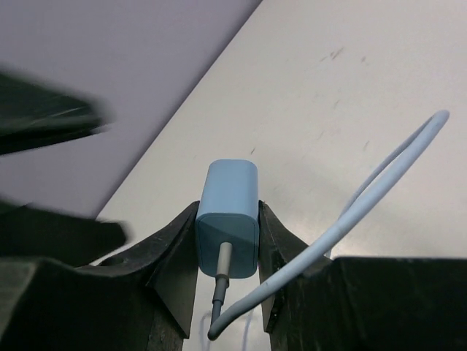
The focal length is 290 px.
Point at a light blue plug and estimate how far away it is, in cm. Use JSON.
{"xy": [228, 211], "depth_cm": 11.6}
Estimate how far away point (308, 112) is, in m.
0.45
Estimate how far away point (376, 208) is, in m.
0.34
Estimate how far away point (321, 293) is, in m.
0.04
